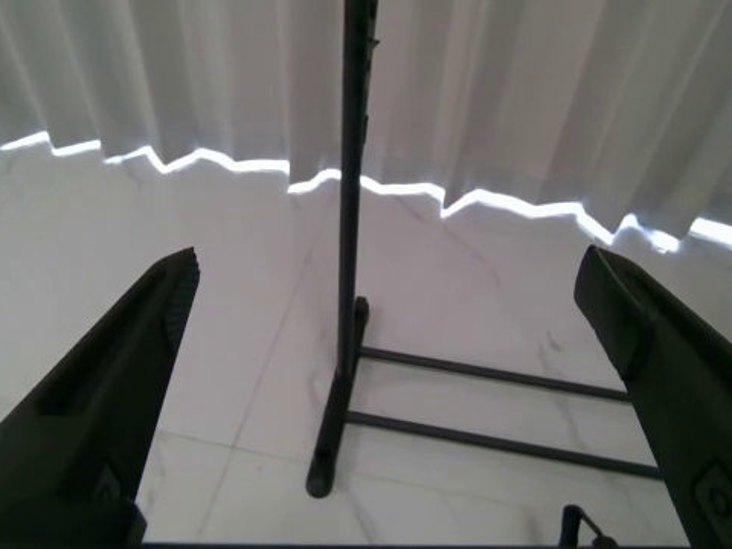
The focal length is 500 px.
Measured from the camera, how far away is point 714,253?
49.82 inches

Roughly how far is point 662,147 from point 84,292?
4.422 feet

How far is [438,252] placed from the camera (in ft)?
3.948

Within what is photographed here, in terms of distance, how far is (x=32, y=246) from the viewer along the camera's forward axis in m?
1.126

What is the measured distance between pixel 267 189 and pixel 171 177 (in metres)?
0.280

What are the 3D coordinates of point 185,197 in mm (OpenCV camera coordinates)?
(-486, -208, 1308)

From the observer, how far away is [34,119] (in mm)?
1389

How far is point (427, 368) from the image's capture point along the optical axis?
36.96 inches

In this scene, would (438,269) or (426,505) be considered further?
(438,269)

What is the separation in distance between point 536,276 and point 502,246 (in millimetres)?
120

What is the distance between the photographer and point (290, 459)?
79.5 centimetres

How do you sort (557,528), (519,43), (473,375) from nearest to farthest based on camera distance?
(557,528), (473,375), (519,43)

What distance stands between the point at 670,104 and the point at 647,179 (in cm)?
19.4

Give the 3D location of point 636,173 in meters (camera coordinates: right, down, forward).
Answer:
(0.646, -0.242, 1.188)

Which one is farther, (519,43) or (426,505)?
(519,43)

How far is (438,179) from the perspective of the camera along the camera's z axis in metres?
1.326

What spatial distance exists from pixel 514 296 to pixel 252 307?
577 mm

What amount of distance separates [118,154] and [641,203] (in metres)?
1.444

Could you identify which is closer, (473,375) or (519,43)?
(473,375)

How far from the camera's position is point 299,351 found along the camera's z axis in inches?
37.65

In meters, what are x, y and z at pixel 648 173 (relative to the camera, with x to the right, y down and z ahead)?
(0.683, -0.245, 1.204)

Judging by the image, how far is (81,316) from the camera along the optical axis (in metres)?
0.985

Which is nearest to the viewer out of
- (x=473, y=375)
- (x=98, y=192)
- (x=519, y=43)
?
(x=473, y=375)
